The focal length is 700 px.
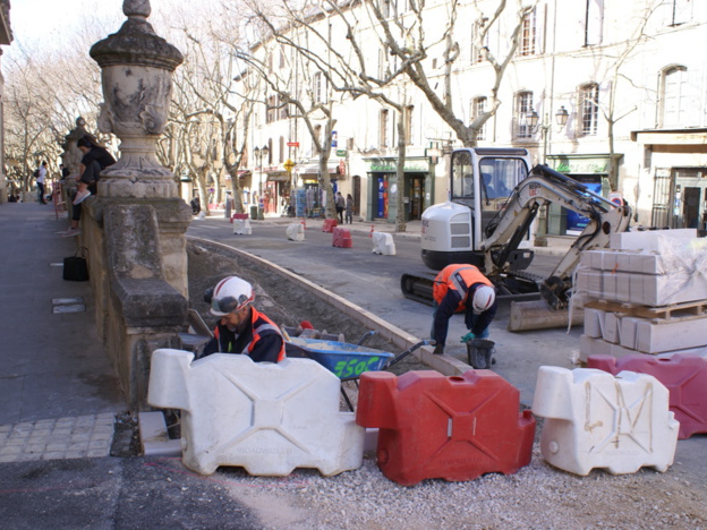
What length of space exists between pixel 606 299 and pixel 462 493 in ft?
11.7

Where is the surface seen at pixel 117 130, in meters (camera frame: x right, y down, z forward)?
(-2.25, -1.28, 6.71)

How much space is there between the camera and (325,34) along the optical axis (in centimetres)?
4368

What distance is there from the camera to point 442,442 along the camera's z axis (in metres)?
4.41

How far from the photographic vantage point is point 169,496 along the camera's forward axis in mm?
3965

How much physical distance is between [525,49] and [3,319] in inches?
1036

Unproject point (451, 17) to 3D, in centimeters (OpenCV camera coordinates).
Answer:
(330, -834, 2346)

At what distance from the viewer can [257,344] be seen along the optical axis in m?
4.54

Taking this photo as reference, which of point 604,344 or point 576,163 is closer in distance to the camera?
point 604,344

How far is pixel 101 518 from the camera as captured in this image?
3.67 metres

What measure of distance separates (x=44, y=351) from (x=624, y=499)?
5.02 meters

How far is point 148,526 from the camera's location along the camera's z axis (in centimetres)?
365

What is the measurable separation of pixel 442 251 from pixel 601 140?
56.2 ft

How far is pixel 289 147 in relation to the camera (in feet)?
166

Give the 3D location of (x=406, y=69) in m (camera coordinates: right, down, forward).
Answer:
(1.62, -6.00, 21.42)

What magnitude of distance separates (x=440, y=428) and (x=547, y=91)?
26.3 meters

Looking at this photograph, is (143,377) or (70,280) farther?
(70,280)

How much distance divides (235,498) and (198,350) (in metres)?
2.13

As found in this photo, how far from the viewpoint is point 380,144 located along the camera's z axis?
1550 inches

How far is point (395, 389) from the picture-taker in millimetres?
4343

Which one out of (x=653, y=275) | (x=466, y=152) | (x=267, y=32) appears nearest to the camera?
(x=653, y=275)

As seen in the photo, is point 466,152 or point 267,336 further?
point 466,152

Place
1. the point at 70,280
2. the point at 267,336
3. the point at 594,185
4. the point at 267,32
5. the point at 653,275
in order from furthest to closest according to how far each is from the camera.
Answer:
1. the point at 267,32
2. the point at 594,185
3. the point at 70,280
4. the point at 653,275
5. the point at 267,336
